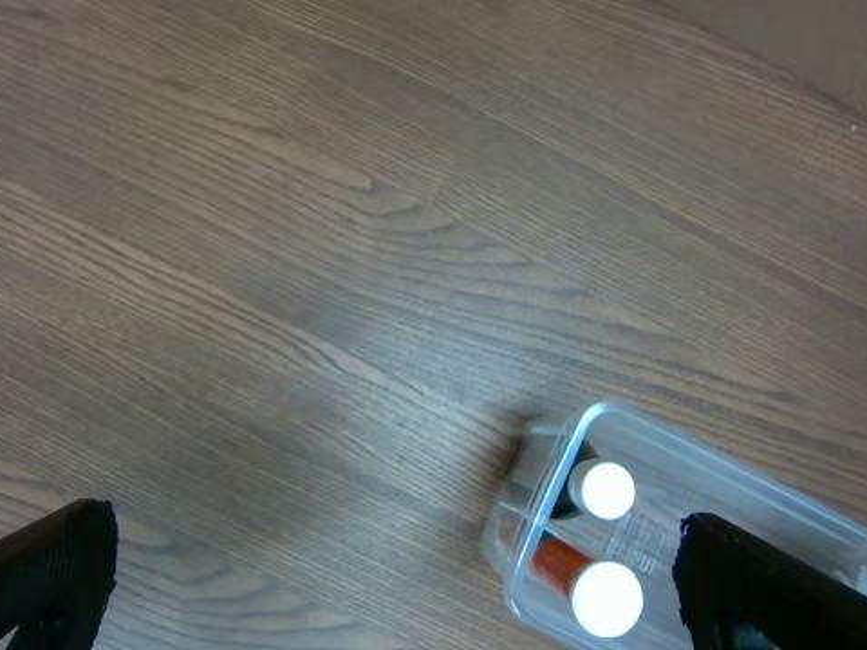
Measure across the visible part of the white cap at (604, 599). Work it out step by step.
Real size ≈ 3.5 cm
Endpoints: (571, 599), (642, 599)
Size in pixels = 642 − 571 = 71 px
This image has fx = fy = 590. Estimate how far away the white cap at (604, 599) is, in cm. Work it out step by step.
Depth = focal length × real size ÷ size in pixels = 590 × 3.5 ÷ 71 = 29.1 cm
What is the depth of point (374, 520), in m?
0.404
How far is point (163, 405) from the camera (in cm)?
39.3
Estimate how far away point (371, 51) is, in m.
0.445
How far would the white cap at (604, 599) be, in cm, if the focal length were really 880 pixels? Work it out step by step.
Depth = focal length × real size ÷ size in pixels = 880 × 3.5 ÷ 71 = 43.4 cm
